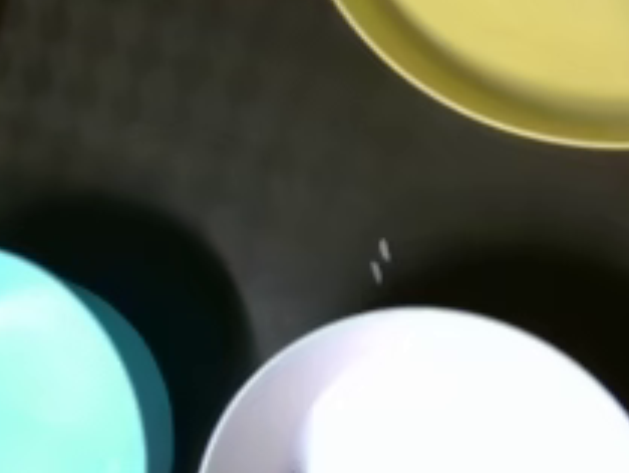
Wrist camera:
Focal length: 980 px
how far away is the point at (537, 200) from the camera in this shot 27.8 cm
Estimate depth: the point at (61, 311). 31.4 cm
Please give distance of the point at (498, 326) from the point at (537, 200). 4.8 cm
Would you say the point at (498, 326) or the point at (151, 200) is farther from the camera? the point at (151, 200)
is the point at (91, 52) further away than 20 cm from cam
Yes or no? yes
